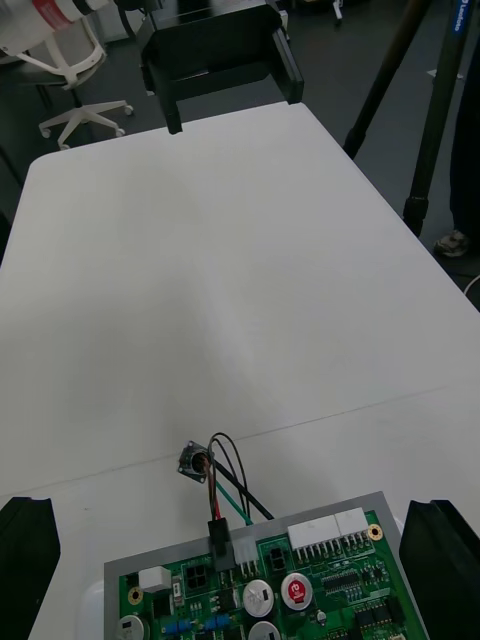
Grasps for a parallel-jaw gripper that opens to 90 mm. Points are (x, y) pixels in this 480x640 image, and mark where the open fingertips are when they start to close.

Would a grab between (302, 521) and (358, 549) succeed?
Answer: No

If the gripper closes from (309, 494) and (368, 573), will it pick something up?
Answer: Yes

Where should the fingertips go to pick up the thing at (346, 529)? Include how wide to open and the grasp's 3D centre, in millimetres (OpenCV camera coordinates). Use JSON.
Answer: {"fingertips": [[317, 502], [341, 573]], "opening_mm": 42, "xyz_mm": [60, 137, 249]}

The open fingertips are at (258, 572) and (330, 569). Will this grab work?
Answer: No

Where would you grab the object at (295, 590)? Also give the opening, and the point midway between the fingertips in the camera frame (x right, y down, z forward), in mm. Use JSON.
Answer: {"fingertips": [[263, 622], [330, 569]], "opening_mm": 48, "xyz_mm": [37, 162, 230]}

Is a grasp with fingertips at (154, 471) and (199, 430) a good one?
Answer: No

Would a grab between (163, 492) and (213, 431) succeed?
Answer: Yes

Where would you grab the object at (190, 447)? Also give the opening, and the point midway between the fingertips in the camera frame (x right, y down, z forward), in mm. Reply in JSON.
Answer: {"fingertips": [[168, 468], [222, 446]], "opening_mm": 57, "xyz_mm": [-38, 133, 383]}

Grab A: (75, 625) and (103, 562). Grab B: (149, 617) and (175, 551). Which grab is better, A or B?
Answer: B

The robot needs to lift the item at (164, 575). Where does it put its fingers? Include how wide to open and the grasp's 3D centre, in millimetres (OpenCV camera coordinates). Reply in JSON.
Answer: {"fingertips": [[155, 617], [176, 552]], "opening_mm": 35, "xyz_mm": [-42, 162, 240]}

